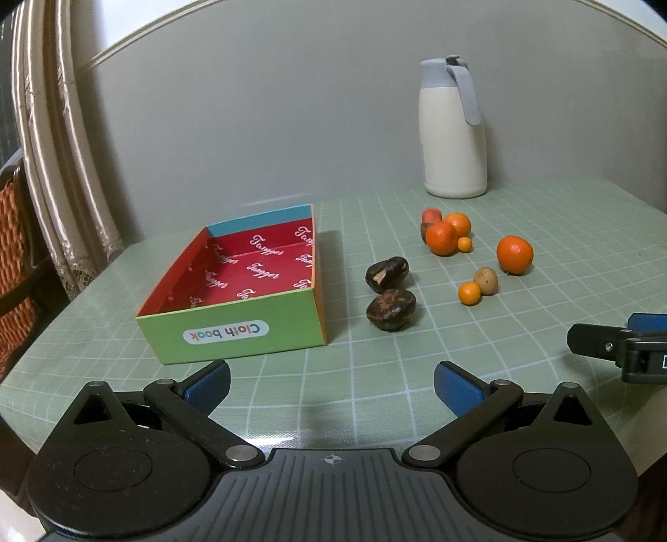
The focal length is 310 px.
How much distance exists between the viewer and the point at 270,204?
0.676 m

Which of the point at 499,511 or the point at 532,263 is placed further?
the point at 532,263

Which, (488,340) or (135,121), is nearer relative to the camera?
(488,340)

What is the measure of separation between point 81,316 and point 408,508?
21.22 inches

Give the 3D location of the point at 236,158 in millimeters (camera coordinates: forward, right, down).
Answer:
(624, -212, -285)

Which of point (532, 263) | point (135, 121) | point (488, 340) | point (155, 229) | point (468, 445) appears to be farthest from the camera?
point (155, 229)

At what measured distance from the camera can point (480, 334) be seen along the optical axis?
23.4cm

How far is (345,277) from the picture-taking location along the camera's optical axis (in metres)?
0.355

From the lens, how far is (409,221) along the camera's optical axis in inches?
18.56

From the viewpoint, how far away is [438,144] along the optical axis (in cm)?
48.5

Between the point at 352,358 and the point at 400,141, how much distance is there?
52.2 centimetres

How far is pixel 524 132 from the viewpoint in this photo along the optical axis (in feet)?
1.816

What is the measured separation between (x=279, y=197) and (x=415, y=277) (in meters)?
0.443

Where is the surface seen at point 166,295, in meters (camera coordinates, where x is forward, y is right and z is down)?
(0.303, -0.179, 0.008)

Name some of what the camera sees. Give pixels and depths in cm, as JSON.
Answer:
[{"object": "box", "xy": [234, 288], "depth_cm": 36.9}]

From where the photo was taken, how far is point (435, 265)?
1.124 feet

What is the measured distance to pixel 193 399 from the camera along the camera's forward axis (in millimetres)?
97

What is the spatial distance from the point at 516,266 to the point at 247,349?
0.274 metres
